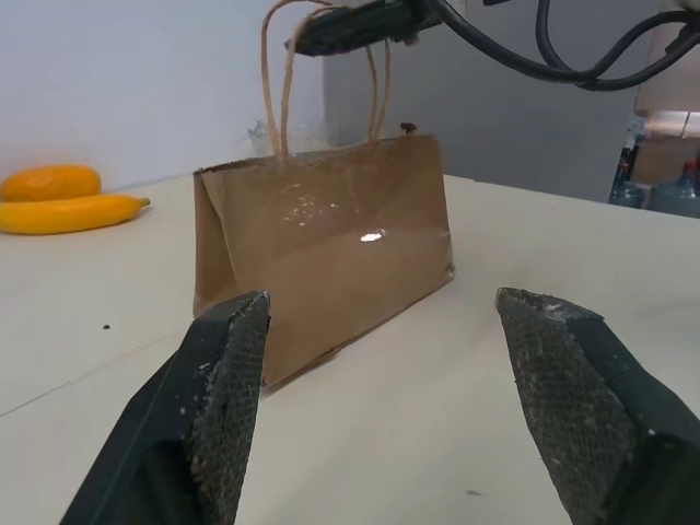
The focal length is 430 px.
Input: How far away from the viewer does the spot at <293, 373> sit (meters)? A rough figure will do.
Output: 0.27 meters
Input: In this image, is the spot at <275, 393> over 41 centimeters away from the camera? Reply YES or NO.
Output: NO
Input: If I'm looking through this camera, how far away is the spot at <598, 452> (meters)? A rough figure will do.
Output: 0.06 meters
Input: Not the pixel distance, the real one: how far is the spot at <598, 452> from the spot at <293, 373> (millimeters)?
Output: 220 millimeters
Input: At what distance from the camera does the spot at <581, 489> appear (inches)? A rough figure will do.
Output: 3 inches
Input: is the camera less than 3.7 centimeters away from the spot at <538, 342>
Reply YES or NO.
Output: NO
